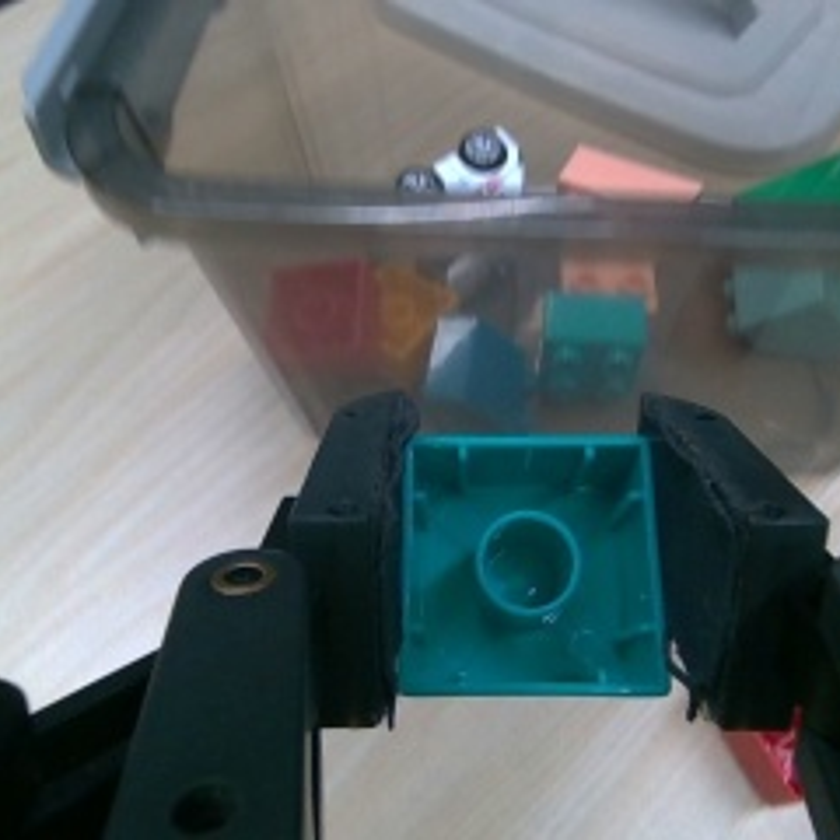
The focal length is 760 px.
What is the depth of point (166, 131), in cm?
17.7
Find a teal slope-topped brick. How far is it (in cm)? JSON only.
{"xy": [533, 607], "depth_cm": 9.8}
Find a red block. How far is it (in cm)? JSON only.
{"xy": [320, 323], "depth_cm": 18.8}
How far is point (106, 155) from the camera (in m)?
0.15
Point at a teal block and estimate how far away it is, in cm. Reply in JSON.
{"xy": [596, 341], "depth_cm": 18.1}
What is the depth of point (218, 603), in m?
0.07
